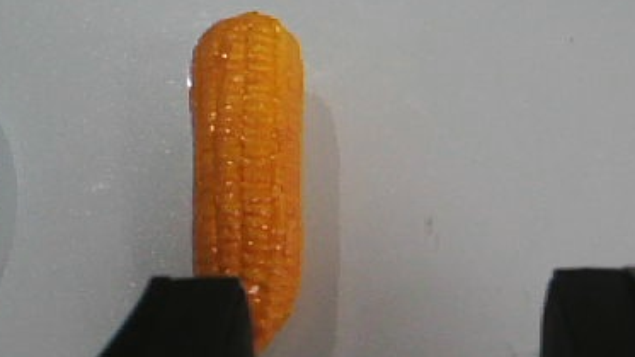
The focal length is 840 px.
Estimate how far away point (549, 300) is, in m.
0.111
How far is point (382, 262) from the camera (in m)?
0.327
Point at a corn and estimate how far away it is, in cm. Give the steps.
Location: (249, 67)
Edges: (194, 181), (300, 181)
Span in pixels = 300 - 194 = 106 px
True span ≈ 3.8 cm
Depth = focal length · true span / span in pixels = 840 · 3.8 / 106 = 30.1 cm
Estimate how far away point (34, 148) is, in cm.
35.9
